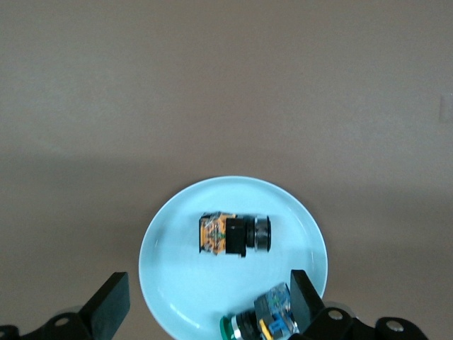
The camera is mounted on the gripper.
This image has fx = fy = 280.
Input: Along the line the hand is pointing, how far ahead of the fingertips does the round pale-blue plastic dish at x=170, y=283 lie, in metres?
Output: ~0.116 meters
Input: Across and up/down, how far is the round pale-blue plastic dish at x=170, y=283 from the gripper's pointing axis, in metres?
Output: left by 0.051 meters, down by 0.064 meters
